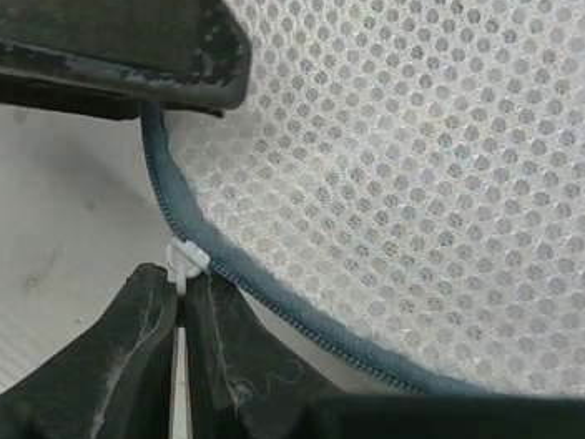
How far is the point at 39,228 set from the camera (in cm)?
26.2

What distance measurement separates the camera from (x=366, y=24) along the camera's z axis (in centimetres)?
15.1

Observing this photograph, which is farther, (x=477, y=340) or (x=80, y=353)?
(x=477, y=340)

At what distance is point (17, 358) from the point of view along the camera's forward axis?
24.7cm

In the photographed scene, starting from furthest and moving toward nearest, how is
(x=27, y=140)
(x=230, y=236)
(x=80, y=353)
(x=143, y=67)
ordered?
(x=27, y=140), (x=230, y=236), (x=143, y=67), (x=80, y=353)

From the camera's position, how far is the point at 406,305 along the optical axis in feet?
0.45

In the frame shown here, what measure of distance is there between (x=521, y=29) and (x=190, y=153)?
69 mm

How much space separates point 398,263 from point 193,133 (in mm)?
47

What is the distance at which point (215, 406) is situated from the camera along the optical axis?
3.29 inches

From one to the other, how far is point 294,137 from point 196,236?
0.03 m

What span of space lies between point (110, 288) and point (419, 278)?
0.481 ft

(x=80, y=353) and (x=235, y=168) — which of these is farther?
(x=235, y=168)

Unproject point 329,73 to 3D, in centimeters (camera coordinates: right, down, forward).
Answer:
(0.7, -3.0, 14.8)

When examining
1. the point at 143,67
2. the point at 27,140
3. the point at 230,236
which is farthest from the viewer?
the point at 27,140

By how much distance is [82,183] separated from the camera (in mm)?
267

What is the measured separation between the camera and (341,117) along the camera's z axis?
5.78 inches

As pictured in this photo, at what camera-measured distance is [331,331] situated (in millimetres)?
134

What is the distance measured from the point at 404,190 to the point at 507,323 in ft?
0.10

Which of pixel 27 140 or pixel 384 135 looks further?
pixel 27 140

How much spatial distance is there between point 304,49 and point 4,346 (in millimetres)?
166

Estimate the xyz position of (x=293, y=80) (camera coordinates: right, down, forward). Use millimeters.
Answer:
(0, -28, 148)

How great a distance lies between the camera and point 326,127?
145 mm

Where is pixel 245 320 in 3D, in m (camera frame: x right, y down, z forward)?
(-0.007, 0.015, 0.109)
